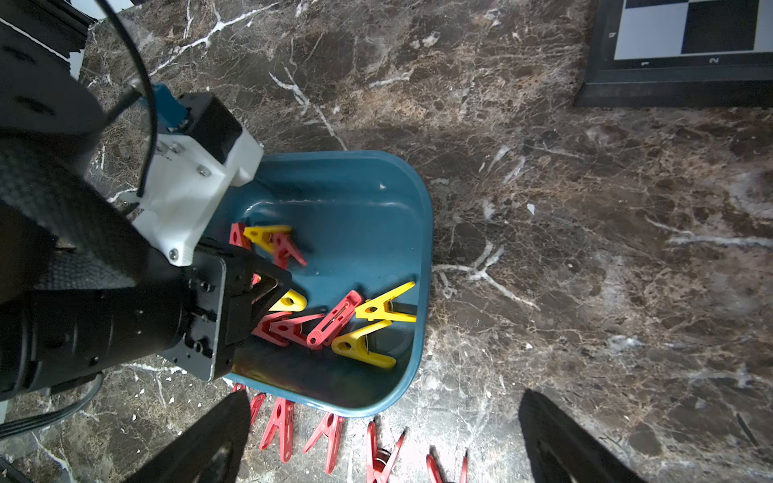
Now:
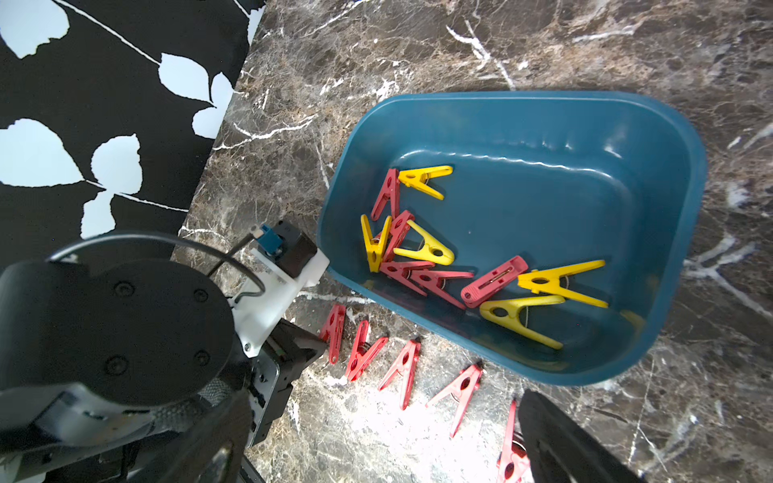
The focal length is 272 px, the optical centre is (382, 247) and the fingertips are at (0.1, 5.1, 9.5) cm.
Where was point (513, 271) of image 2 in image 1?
[349, 306]
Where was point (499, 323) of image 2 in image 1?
[347, 356]
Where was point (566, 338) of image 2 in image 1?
[399, 354]
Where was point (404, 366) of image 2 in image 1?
[278, 419]
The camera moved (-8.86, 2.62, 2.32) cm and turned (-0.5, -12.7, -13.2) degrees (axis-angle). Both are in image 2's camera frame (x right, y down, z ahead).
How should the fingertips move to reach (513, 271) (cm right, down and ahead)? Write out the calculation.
Match in image 1: (349, 306)
Lens distortion: small
Without the rotation = (349, 306) rotated by (0.5, 12.7, 13.2) degrees = (397, 301)
Disparity in x = 397 - 513 = -116 px
Pixels from centre = 397 - 382 = 15 px
Depth = (focal length * move right - pixels from centre * move ahead) / disparity = (272 * (-8.86) - 15 * 2.32) / (-116) = (-2409.92 - 34.8) / (-116) = -2444.72 / (-116) = 21.1 cm
Right of the camera: about 10.1 cm
Down from the camera: about 1.7 cm
From the fingertips = (right, down, depth) - fingertips = (10.1, 1.7, 21.1) - (0.1, 5.1, 9.5) = (10.0, -3.4, 11.6) cm
Would the fingertips close on that exact spot? no
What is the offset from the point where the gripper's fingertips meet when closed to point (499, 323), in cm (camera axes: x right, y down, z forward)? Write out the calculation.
Match in image 1: (347, 356)
Lens distortion: small
Without the rotation = (347, 356) rotated by (0.5, 12.7, 13.2) degrees = (384, 348)
Disparity in x = 384 - 499 = -115 px
Pixels from centre = 384 - 382 = 2 px
Depth = (focal length * move right - pixels from centre * move ahead) / disparity = (272 * (-8.86) - 2 * 2.32) / (-115) = (-2409.92 - 4.64) / (-115) = -2414.56 / (-115) = 21.0 cm
Right of the camera: about 9.0 cm
Down from the camera: about 5.5 cm
From the fingertips = (right, down, depth) - fingertips = (9.0, 5.5, 21.0) - (0.1, 5.1, 9.5) = (8.9, 0.4, 11.5) cm
Would the fingertips close on that exact spot? no
